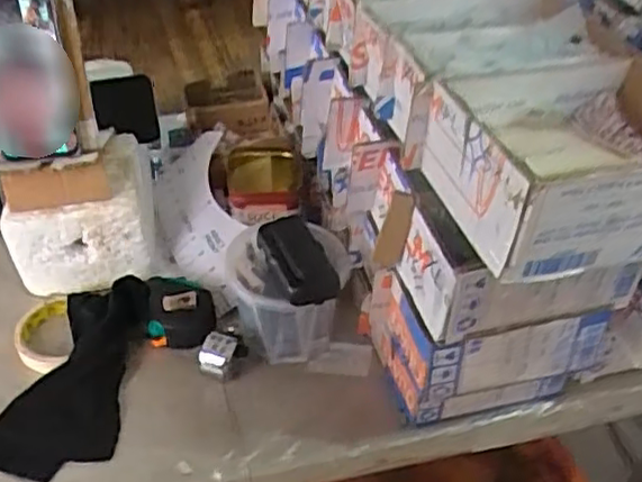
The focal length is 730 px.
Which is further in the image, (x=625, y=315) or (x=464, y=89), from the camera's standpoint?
(x=625, y=315)

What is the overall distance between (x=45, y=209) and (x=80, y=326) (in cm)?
12.7

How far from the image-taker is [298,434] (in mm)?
670

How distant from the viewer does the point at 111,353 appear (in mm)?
721

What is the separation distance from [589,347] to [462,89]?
0.791 ft

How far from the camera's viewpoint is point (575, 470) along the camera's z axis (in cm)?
144.6

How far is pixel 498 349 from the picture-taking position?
0.573m

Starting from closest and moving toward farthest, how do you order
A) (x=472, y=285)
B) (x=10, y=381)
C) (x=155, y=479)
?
(x=472, y=285), (x=155, y=479), (x=10, y=381)

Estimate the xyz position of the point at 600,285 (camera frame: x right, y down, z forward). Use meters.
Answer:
(0.204, 0.034, 0.547)

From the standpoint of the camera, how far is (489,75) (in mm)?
528

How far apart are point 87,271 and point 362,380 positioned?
0.323 m

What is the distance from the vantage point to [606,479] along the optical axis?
143.5cm

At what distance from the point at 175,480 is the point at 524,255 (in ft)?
1.207

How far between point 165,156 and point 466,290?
621 mm

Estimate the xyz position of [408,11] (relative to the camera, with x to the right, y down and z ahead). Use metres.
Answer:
(0.070, -0.184, 0.612)

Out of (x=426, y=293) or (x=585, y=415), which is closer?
(x=426, y=293)

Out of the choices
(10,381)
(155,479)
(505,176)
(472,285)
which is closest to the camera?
(505,176)

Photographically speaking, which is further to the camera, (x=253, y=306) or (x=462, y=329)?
(x=253, y=306)

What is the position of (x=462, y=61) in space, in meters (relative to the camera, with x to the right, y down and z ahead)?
(0.102, -0.129, 0.549)

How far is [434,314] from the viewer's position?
534 millimetres

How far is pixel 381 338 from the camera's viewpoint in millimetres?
686

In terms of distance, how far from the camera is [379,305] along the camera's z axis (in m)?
0.652

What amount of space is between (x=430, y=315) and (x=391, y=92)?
0.171m
